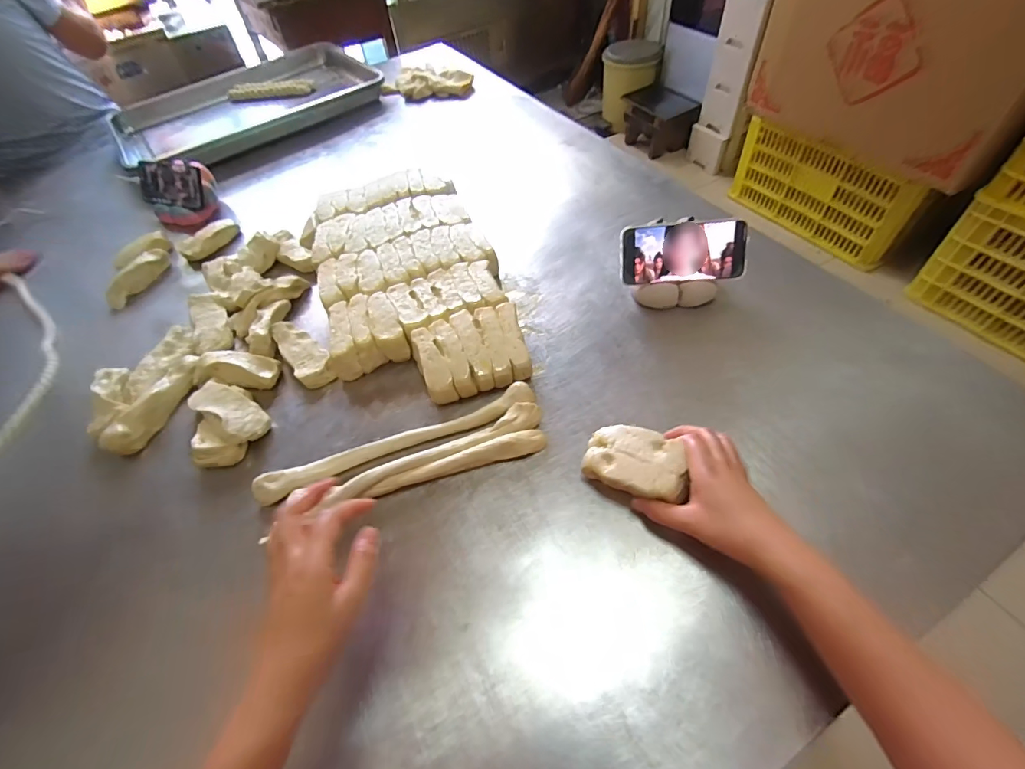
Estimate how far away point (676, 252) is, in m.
0.567
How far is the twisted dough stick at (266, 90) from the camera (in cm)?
110.9
